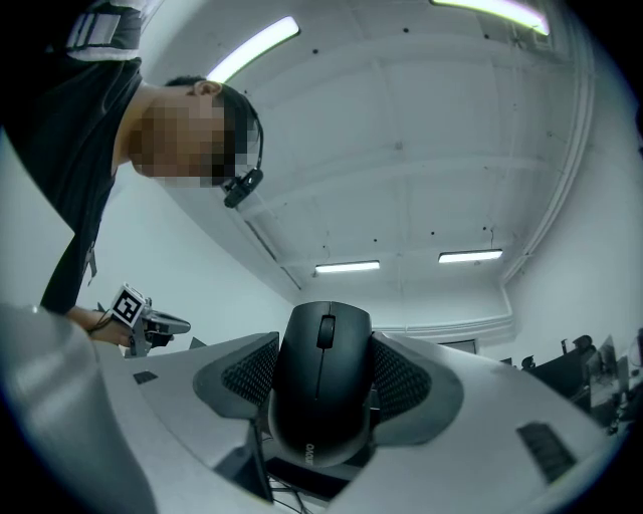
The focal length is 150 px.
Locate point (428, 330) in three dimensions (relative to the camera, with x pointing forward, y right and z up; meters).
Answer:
(2.530, 2.095, -1.480)

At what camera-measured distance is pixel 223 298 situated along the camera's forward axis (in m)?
2.187

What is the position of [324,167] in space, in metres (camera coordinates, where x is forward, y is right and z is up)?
(2.034, -0.005, 1.326)

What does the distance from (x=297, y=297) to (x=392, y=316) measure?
2.718m

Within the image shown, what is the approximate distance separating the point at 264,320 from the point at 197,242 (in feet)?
6.591

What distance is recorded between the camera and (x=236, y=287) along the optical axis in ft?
8.107

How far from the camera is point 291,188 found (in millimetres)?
2379

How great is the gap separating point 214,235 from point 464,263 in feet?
16.734

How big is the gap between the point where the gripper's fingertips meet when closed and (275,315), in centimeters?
365.0

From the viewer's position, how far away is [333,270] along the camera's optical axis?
9.285 ft

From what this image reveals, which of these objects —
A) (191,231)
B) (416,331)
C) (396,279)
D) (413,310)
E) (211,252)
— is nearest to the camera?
(191,231)

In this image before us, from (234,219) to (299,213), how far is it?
130.4 cm

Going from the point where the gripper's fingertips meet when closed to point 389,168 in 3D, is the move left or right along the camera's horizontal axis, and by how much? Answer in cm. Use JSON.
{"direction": "right", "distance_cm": 85.8}

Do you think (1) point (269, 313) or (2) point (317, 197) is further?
(1) point (269, 313)

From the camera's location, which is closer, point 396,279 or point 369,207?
point 369,207

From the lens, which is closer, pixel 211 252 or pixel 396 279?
pixel 211 252

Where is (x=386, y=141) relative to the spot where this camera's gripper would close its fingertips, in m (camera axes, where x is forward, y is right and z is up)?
(1.492, 0.807, 1.559)

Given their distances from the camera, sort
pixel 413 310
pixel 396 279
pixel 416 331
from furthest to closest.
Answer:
pixel 396 279
pixel 413 310
pixel 416 331

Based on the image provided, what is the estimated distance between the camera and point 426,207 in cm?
214.4

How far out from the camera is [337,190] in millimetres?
2291

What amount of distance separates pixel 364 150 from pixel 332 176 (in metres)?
0.594

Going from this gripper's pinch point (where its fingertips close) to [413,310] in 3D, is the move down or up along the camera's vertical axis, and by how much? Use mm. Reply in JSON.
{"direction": "down", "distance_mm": 1170}

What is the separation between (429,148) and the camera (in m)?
1.507

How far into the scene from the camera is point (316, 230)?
2997 mm

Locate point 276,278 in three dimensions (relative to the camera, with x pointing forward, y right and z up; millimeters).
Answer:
(3734, -1206, -540)

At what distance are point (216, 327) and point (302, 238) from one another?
7.655 feet

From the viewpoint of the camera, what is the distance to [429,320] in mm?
2813
